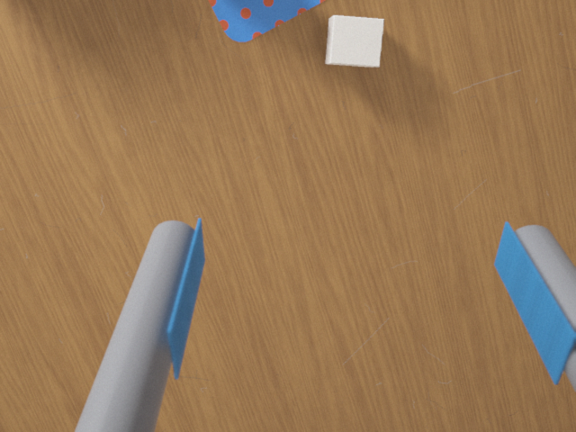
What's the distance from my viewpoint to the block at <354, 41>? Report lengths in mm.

273 millimetres

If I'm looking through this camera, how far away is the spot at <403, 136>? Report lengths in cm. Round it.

31 centimetres

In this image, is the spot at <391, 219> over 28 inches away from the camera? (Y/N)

N

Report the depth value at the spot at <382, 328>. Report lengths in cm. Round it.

34 centimetres

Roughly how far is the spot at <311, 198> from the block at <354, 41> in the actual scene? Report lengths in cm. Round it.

9 centimetres

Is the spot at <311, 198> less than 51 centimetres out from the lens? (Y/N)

Y

